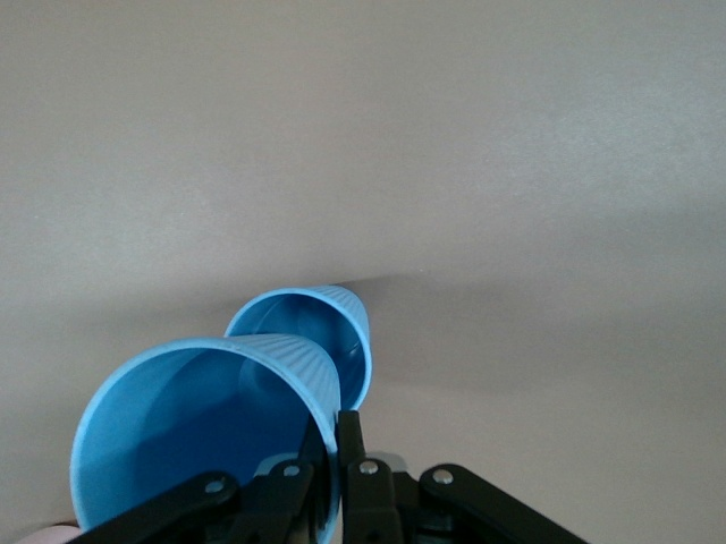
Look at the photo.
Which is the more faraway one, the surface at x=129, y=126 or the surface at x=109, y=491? The surface at x=129, y=126
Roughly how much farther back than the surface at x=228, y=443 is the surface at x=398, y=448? 5.5 in
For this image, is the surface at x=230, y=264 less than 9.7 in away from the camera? Nope
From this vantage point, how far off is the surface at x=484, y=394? 12.9 in
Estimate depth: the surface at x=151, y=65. 12.6 in
